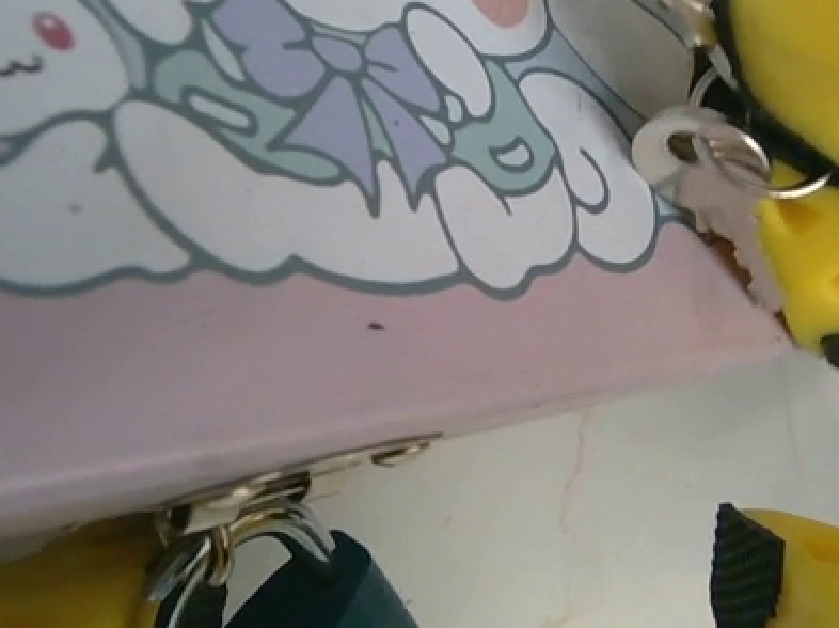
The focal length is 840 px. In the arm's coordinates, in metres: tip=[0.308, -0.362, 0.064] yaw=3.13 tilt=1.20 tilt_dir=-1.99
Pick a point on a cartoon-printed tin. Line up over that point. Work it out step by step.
Cartoon-printed tin: at (197, 50)
Going straight down, the gripper lands at: (253, 596)
Offset right in the image ≈ -0.053 m
Offset up in the image ≈ 0.017 m
Image right, in the arm's axes = (cos(yaw), sin(yaw)) = (cos(3.13), sin(3.13)) = (-1.000, 0.012)
Image up, in the arm's axes = (-sin(yaw), cos(yaw)) = (-0.012, -1.000)
Move = offset right * image right + offset up * image up = -0.053 * (-1.000, 0.012) + 0.017 * (-0.012, -1.000) = (0.053, -0.018) m
Goal = tip + move = (0.308, -0.362) + (0.053, -0.018) = (0.361, -0.380) m
Distance to move = sqrt(0.053^2 + (-0.018)^2) = 0.056 m
Already lined up (within 0.02 m)? 0.056 >= 0.02, so no
